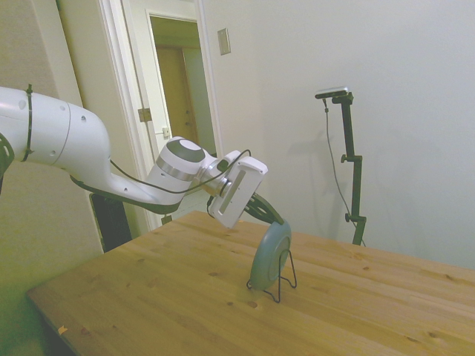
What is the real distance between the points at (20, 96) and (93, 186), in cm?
18.9
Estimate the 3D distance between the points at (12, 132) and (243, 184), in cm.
45.0
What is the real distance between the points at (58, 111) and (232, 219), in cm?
45.3
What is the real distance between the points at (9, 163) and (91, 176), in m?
0.14
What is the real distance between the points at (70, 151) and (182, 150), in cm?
22.9
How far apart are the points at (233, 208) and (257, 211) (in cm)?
6.2
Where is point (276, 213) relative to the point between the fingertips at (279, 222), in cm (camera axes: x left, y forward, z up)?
0.7, 0.0, 2.0
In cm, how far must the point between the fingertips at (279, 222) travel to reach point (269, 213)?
3.6
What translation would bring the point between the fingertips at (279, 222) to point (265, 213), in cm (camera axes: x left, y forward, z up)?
3.5, -0.3, 2.0
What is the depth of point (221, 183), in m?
0.72
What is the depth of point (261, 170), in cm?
67.6
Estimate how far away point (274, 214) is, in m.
0.71
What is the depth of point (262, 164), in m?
0.69
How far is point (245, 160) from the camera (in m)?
0.68
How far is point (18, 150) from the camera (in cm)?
41.8
